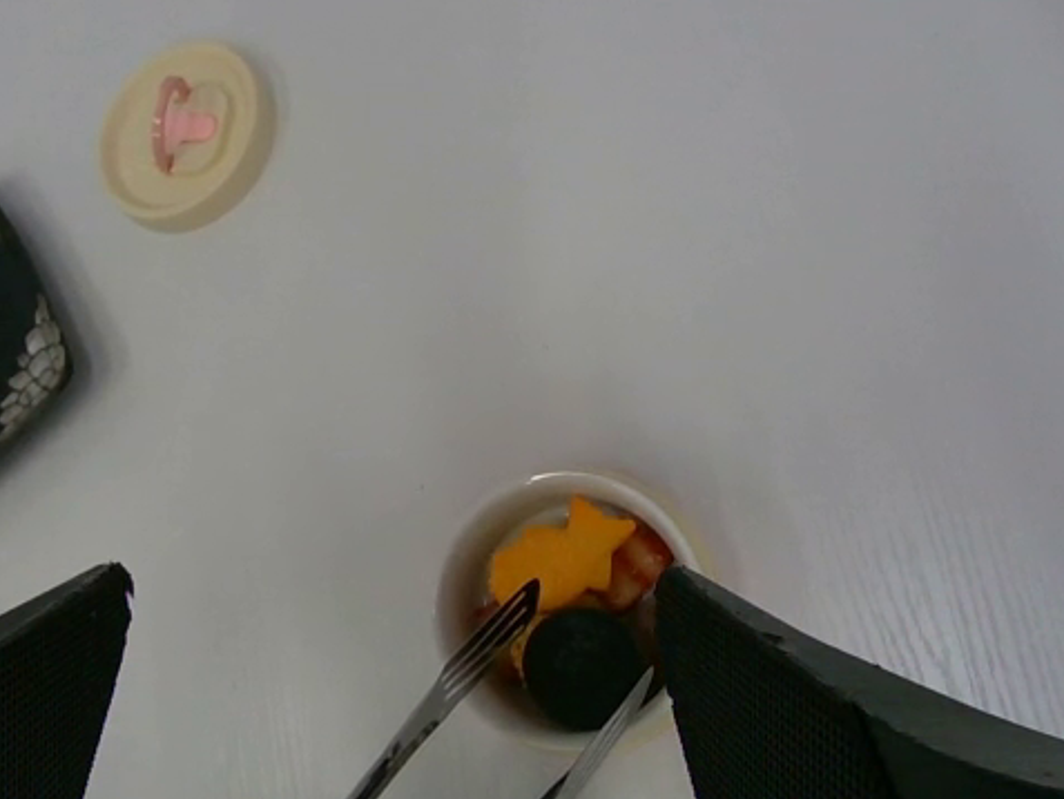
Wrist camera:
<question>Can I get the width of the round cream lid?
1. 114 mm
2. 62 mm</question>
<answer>1.</answer>
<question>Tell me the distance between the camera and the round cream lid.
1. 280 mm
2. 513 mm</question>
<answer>2.</answer>
